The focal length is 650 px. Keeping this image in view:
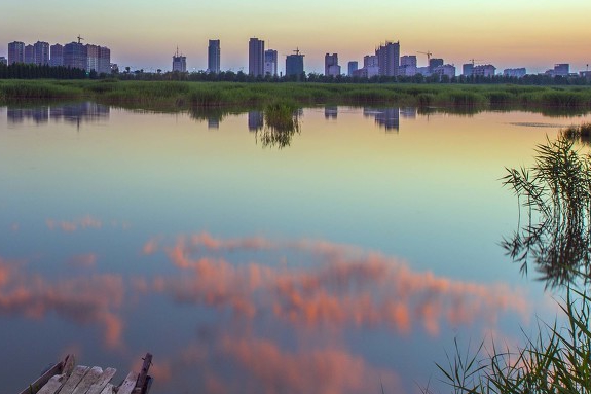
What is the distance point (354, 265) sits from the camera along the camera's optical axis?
9863 millimetres

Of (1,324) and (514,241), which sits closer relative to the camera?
(1,324)

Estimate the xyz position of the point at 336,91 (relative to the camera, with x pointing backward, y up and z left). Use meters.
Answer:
(-63.51, 10.29, -3.69)

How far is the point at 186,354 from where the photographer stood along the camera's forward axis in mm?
6600

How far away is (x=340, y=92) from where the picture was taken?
2446 inches

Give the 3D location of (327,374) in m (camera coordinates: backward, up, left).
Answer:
(-6.49, -1.65, -0.25)

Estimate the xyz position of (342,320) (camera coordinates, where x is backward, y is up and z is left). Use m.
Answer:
(-7.84, -1.38, -0.48)

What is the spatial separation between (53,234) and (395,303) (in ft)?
18.4

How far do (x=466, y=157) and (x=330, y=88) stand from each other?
4736cm

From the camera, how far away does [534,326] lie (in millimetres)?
7994

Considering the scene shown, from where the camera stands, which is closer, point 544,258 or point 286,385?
point 286,385

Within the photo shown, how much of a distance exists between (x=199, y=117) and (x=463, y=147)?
15.4m

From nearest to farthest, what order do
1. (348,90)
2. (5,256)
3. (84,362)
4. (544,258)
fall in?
(84,362), (5,256), (544,258), (348,90)

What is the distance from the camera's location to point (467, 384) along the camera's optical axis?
6.25 m

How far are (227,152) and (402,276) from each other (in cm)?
1191

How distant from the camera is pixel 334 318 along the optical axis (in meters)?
7.88

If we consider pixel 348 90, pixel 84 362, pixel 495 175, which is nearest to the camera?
pixel 84 362

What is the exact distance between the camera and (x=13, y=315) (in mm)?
7118

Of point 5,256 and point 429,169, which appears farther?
point 429,169

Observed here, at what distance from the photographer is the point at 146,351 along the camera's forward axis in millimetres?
6622

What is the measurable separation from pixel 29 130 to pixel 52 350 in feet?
70.6

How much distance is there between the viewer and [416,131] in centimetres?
2997

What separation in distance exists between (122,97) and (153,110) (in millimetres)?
10831
